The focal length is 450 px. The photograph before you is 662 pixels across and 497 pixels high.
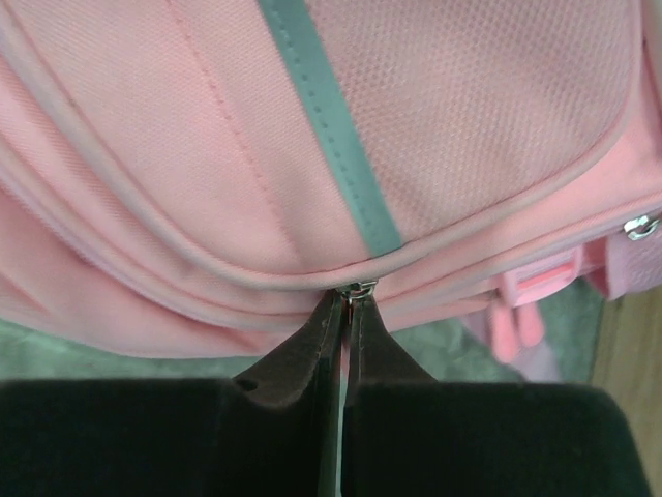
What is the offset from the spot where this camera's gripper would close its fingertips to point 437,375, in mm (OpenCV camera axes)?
(48, 47, 77)

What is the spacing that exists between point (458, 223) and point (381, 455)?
10.3cm

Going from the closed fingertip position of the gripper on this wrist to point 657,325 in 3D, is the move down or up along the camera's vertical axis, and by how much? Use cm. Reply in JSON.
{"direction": "down", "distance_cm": 2.6}

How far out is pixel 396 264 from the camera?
5.02 inches

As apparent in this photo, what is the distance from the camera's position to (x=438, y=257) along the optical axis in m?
0.14

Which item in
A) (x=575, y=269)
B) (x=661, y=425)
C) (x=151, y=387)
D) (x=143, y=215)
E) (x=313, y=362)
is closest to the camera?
(x=151, y=387)

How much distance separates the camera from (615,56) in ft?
0.35

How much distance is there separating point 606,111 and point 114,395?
12.9 cm

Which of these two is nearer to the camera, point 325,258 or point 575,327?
point 325,258

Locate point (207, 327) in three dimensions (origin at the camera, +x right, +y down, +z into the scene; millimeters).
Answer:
(-40, 26, 150)

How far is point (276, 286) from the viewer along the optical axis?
0.12m

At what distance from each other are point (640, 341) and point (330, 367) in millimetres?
238

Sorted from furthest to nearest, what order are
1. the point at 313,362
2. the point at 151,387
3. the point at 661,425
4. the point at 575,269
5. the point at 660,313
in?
1. the point at 661,425
2. the point at 660,313
3. the point at 575,269
4. the point at 313,362
5. the point at 151,387

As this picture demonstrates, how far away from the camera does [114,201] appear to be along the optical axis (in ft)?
0.38

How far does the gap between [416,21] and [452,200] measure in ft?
0.15

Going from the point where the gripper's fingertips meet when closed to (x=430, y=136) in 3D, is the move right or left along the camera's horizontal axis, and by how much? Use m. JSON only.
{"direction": "right", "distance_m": 0.020}

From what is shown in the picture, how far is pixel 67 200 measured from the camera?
0.11 metres

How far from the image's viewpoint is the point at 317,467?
0.212 ft

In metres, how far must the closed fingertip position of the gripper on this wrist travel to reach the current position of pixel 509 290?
0.06

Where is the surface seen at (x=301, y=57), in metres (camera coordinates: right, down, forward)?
(-0.007, -0.045, 0.105)

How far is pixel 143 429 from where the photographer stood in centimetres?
3.2

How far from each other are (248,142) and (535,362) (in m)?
0.20

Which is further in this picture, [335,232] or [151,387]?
[335,232]

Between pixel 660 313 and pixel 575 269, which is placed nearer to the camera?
pixel 575 269

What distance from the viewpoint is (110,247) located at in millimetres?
121

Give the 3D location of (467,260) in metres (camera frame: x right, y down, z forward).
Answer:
(0.045, 0.004, 0.143)

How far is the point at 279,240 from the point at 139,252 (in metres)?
0.04
